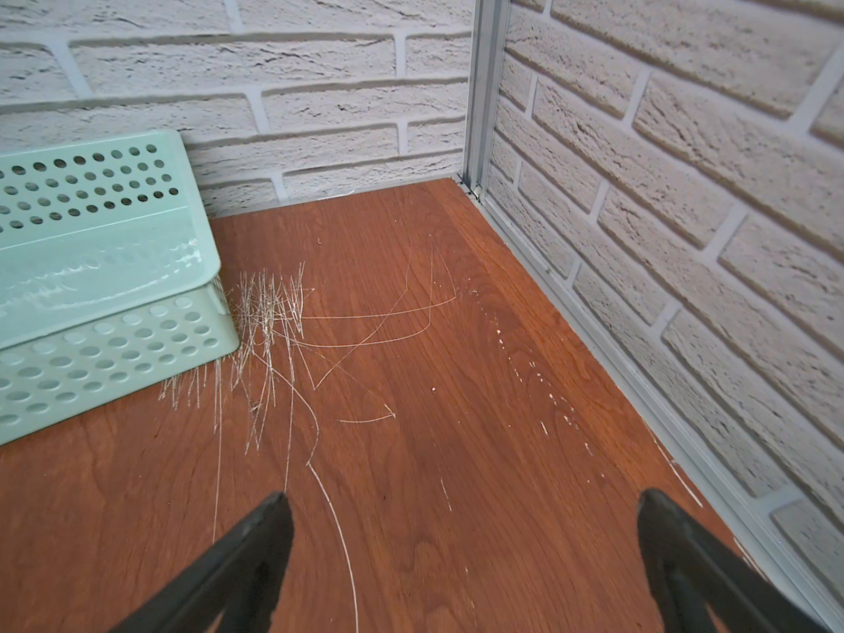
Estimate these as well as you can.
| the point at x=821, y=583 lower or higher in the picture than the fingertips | lower |
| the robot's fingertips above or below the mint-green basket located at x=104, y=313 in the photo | below |
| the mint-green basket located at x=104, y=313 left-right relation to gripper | left |
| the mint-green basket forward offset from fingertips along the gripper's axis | 0.135 m |
